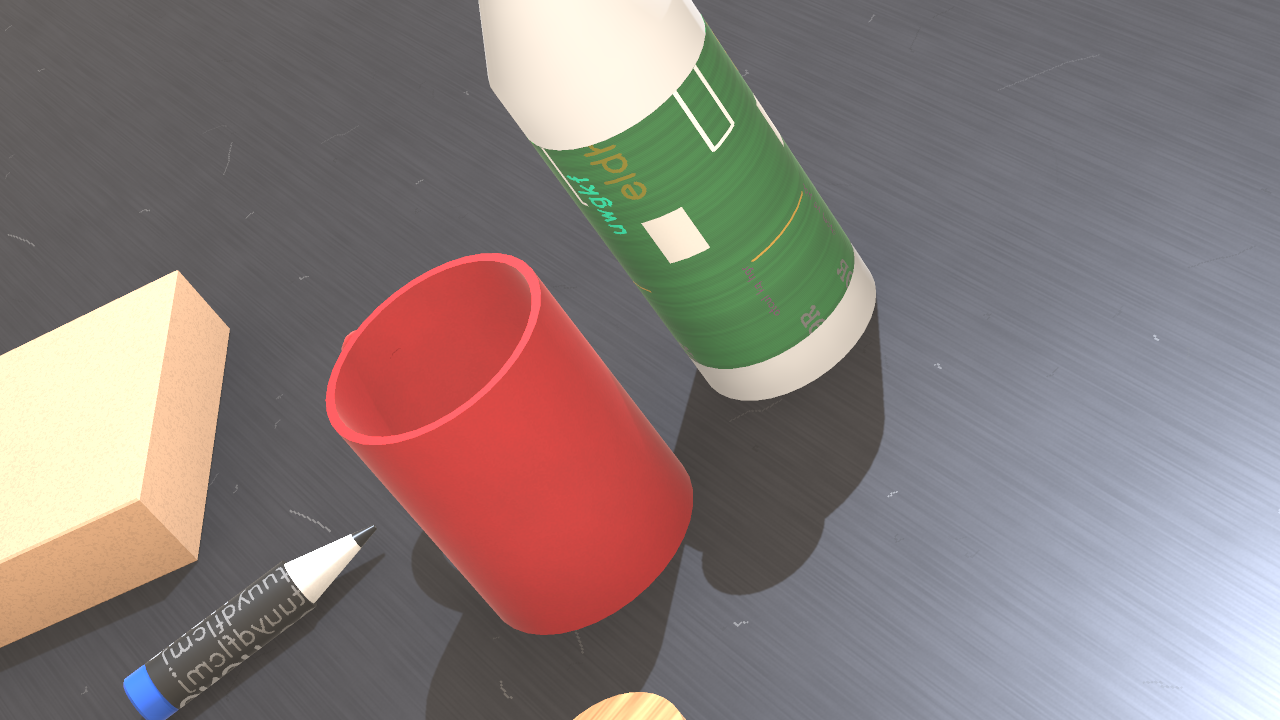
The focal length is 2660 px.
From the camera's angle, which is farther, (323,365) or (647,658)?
(323,365)

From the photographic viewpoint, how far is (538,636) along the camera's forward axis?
0.785 meters

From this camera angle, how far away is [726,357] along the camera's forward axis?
0.795 metres

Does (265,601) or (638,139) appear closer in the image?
(638,139)

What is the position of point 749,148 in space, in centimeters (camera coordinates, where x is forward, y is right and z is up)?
(76.0, 3.1, 6.0)

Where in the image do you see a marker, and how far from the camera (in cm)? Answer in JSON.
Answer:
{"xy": [238, 629], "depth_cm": 83.8}

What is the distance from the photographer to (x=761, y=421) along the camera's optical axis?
800 mm

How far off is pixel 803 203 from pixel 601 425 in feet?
0.300

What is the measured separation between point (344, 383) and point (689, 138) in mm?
123

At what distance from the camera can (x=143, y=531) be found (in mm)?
891

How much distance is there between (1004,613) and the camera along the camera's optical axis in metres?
0.696

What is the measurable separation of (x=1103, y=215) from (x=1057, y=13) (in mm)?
106

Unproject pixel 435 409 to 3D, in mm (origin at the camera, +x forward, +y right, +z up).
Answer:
(799, -61, -15)

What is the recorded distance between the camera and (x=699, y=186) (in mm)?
753

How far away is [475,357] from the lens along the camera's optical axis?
79.8 centimetres

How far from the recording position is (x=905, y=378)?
2.557 feet

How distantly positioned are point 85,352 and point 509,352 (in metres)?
0.234

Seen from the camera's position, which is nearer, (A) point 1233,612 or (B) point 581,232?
(A) point 1233,612
